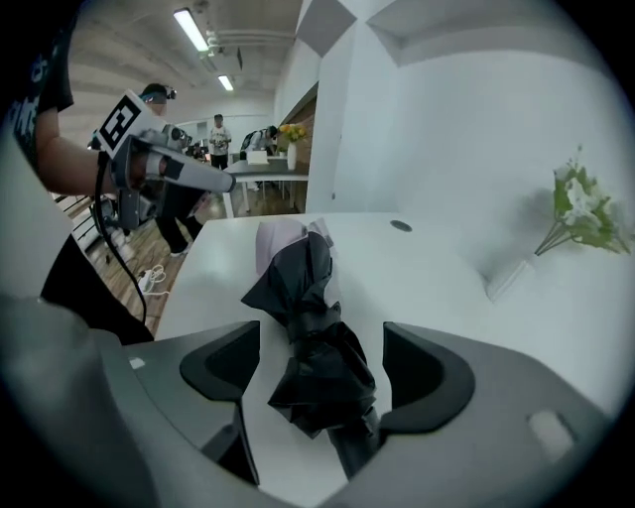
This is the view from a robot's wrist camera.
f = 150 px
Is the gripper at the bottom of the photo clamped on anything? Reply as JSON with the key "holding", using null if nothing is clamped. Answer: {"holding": null}
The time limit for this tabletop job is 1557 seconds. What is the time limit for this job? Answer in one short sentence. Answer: The time limit is 1557 seconds.
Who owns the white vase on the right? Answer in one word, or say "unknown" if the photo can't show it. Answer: Unknown
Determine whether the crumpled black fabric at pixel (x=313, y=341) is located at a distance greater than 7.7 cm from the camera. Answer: yep
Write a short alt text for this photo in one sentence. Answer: A gripper's open jaws reach over a white table, with people and another table with flowers in the background.
